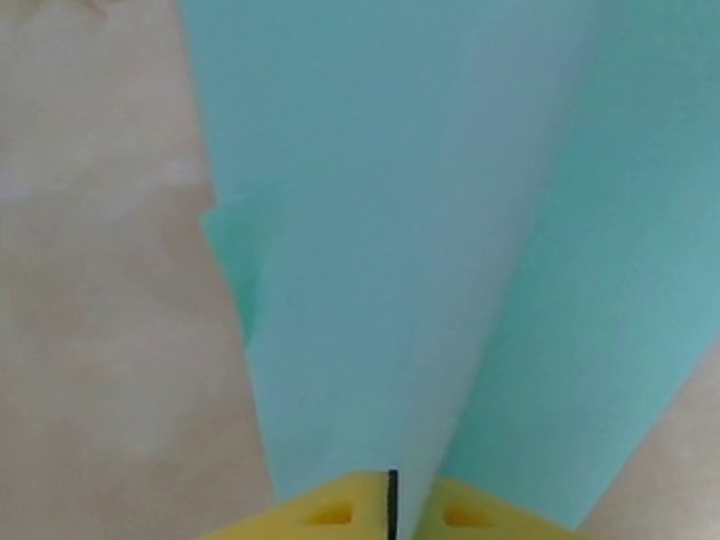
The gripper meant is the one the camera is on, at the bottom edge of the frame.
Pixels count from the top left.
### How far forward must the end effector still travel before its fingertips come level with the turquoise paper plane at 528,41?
That'd be 0.043 m.

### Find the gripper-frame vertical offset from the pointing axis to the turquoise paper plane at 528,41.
Move 0.047 m up.

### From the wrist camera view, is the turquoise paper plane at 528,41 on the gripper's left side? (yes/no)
No.

